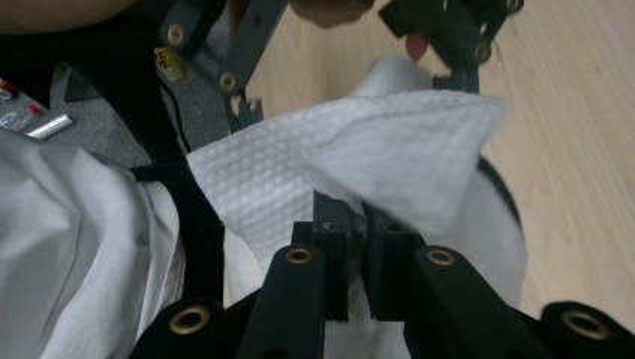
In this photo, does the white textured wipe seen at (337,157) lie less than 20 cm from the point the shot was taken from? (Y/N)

Y

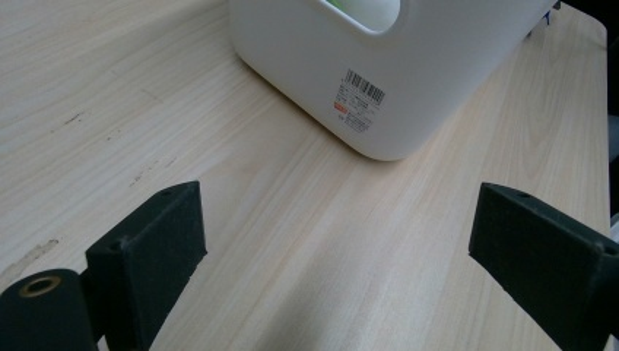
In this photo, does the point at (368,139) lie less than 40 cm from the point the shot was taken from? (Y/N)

Y

